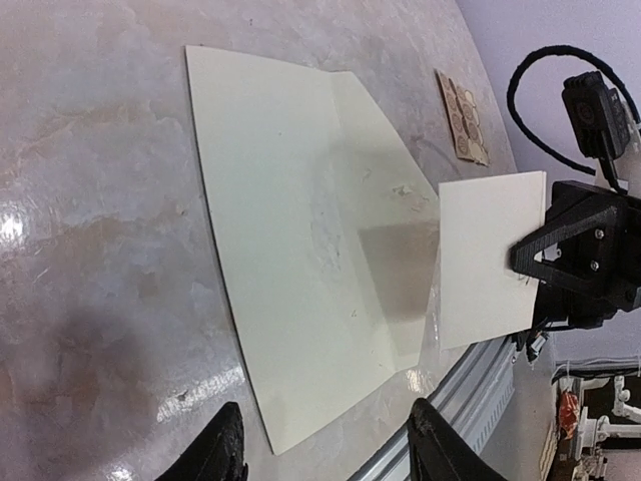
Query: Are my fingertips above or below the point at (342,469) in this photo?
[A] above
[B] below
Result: A
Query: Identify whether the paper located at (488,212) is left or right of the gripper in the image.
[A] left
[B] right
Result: B
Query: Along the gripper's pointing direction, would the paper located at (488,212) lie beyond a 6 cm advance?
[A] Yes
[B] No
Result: A
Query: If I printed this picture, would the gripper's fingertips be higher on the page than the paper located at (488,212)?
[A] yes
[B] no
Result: B
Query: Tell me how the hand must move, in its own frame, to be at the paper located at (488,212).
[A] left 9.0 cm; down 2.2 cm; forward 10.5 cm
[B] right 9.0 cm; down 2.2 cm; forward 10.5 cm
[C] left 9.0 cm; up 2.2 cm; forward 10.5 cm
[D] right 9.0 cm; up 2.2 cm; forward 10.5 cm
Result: D
